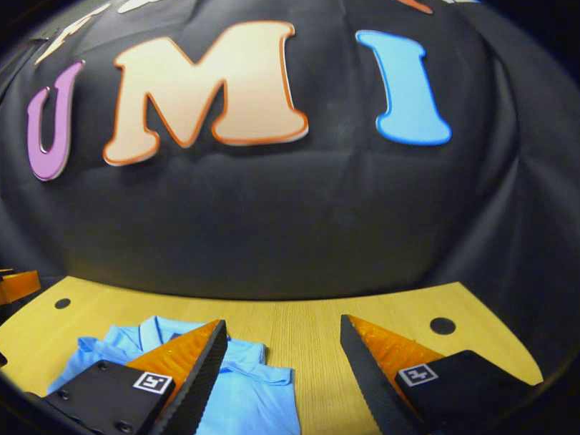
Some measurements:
Which of the two, the surface at <181, 364> or the surface at <404, 235>, is further from the camera? Answer: the surface at <404, 235>
Measure the surface at <259, 126> to the surface at <159, 111>, straight line. In millimeters, please. Answer: 175 mm
Give me the range from the camera to the surface at <375, 73>. In millimeters, please. Answer: 307 mm
How much greater is the camera distance to the surface at <290, 262> than to the surface at <197, 86> in millimeters? Answer: 113 mm
Tell me how far into the scene the surface at <259, 126> sits, measured from the camera. In millimeters, please. Answer: 320 mm
What's the z-distance of the surface at <159, 111> from the camera in millimeters? Answer: 291 mm
